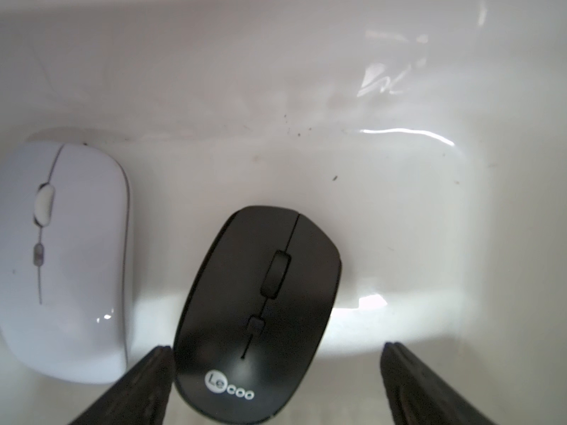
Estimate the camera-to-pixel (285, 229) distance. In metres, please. 0.099 meters
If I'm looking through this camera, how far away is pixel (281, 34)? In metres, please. 0.096 meters
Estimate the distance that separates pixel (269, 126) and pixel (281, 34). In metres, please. 0.033 meters
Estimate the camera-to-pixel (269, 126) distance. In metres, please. 0.103 meters
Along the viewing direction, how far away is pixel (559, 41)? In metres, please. 0.097 meters
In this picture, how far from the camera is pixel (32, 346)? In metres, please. 0.093 meters
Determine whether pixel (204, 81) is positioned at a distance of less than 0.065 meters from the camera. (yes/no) no
